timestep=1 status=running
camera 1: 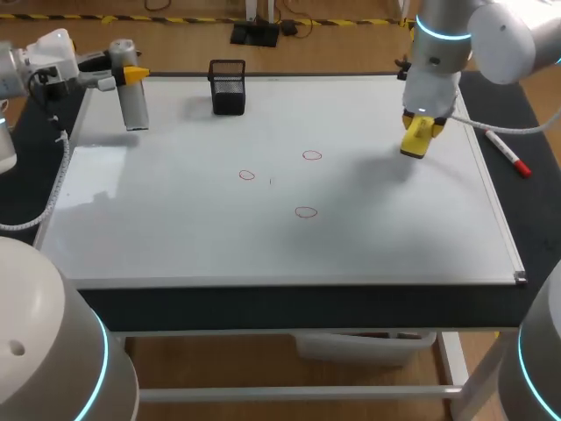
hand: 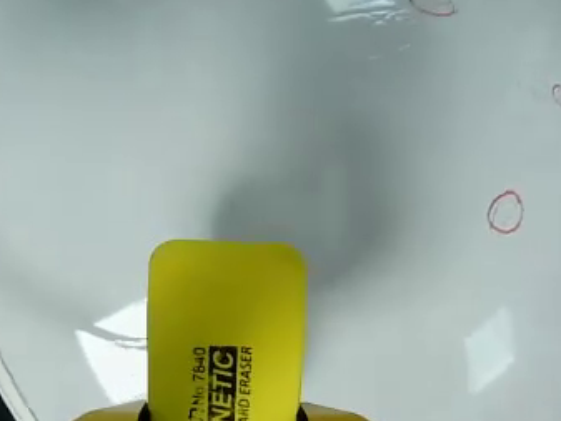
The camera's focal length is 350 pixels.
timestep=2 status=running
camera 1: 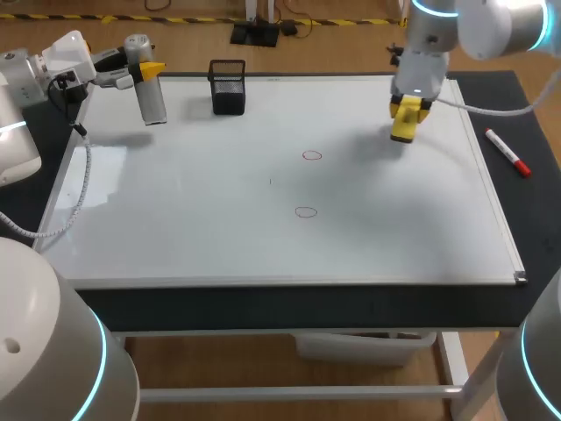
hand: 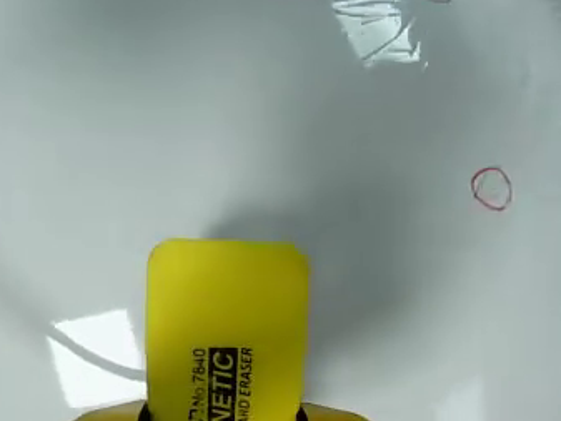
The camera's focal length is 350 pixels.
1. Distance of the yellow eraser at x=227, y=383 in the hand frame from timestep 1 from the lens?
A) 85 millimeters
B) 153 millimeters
A) 85 millimeters
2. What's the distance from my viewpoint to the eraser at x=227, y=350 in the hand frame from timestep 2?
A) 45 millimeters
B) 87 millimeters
B) 87 millimeters
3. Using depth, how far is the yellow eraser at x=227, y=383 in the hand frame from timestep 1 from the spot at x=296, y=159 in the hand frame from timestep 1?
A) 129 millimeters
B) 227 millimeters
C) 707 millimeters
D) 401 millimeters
A) 129 millimeters
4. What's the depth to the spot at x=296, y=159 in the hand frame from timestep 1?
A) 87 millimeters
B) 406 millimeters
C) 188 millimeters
C) 188 millimeters
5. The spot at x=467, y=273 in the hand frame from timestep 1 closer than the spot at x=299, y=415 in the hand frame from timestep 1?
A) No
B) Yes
A) No
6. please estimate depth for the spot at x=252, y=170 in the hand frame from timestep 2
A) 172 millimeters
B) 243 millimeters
A) 172 millimeters
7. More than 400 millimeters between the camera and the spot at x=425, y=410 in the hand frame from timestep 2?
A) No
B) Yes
A) No
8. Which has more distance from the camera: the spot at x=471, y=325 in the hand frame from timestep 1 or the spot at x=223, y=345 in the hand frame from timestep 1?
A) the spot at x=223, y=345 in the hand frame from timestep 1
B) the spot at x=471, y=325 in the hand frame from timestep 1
B) the spot at x=471, y=325 in the hand frame from timestep 1
